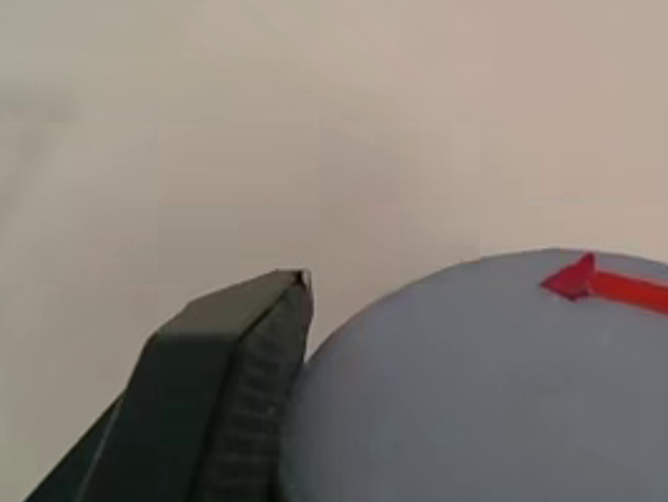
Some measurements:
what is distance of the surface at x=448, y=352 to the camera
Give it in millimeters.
Estimated at 85 mm.
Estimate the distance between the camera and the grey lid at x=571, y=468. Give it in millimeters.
Roughly 72 mm from the viewpoint.
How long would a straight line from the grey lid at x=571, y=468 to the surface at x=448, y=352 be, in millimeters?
About 17 mm apart.
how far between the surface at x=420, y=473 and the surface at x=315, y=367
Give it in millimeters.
approx 19 mm
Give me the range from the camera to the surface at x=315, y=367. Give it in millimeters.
Estimated at 91 mm.
